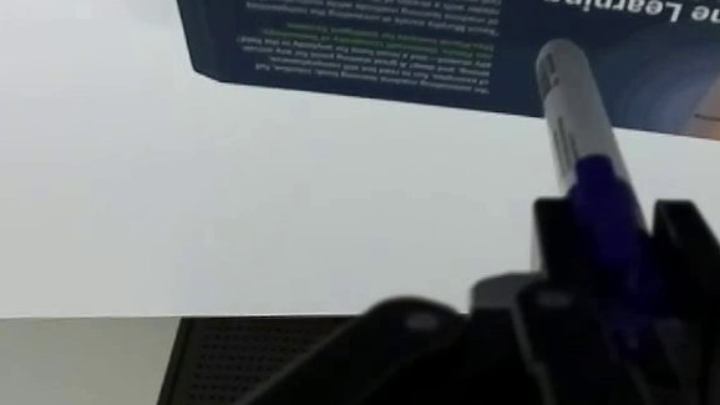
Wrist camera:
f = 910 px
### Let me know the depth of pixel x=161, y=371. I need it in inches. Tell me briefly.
From the viewpoint of this photo, pixel x=161, y=371 is 40.2 in away.

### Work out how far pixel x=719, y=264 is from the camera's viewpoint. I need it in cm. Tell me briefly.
In camera coordinates, pixel x=719, y=264 has a depth of 13.5 cm.

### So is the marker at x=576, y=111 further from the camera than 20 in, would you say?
no

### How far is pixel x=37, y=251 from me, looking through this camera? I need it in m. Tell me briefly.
Measured from the camera, pixel x=37, y=251 is 0.547 m away.

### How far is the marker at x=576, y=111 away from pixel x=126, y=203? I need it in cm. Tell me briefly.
The straight-line distance between the marker at x=576, y=111 and pixel x=126, y=203 is 32.3 cm.

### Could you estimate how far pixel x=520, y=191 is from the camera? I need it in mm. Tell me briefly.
Seen from the camera, pixel x=520, y=191 lies at a depth of 417 mm.

